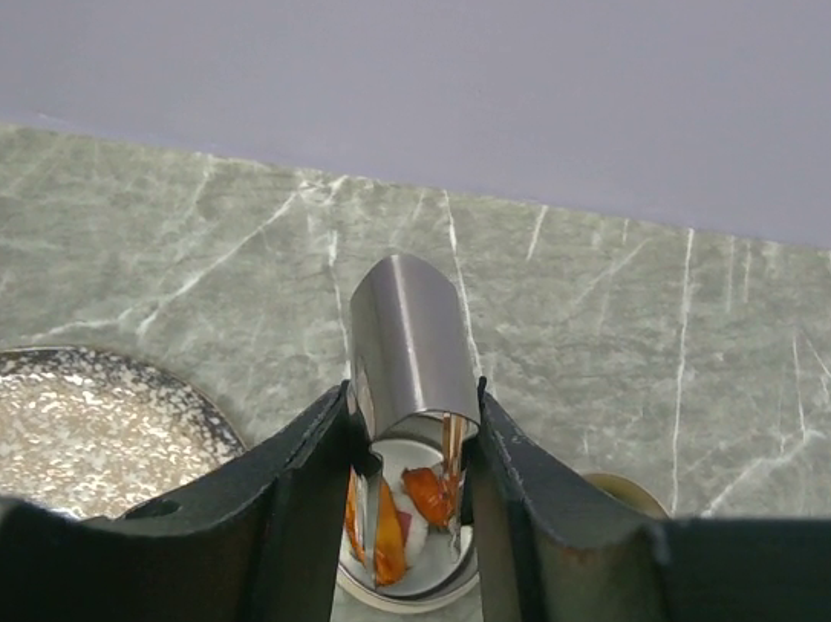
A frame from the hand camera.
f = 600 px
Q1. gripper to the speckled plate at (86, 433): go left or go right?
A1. left

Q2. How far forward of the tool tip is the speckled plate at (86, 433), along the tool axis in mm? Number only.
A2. 97

